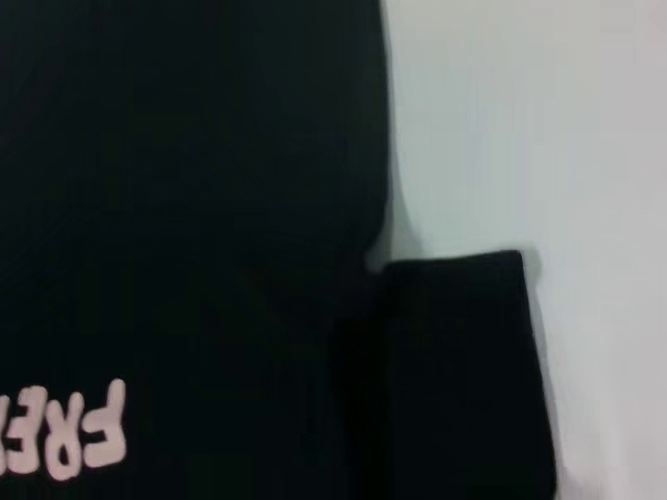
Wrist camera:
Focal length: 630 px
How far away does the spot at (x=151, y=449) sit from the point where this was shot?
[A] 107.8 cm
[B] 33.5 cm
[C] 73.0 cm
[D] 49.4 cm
[B] 33.5 cm

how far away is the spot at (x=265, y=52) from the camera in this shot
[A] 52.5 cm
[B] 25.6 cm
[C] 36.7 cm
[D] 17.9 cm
[C] 36.7 cm

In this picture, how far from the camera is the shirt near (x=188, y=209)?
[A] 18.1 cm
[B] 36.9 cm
[B] 36.9 cm

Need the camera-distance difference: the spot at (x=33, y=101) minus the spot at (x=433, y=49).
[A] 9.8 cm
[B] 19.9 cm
[B] 19.9 cm

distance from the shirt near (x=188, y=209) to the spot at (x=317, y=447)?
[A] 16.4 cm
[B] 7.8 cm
[A] 16.4 cm

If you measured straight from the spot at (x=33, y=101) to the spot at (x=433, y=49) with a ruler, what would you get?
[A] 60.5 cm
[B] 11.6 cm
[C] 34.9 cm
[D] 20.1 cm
[C] 34.9 cm

